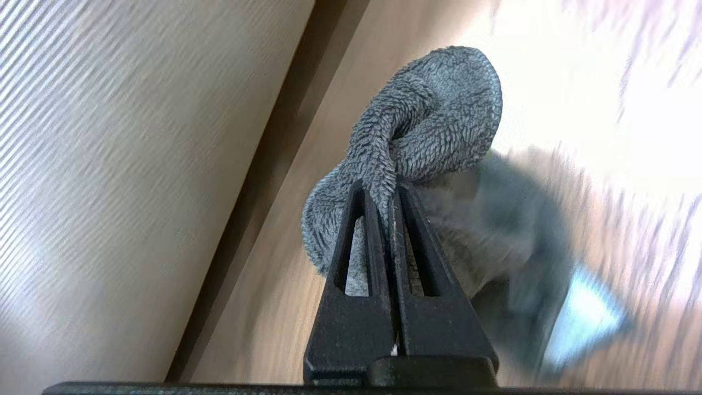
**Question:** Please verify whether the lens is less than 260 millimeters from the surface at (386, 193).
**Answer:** Yes

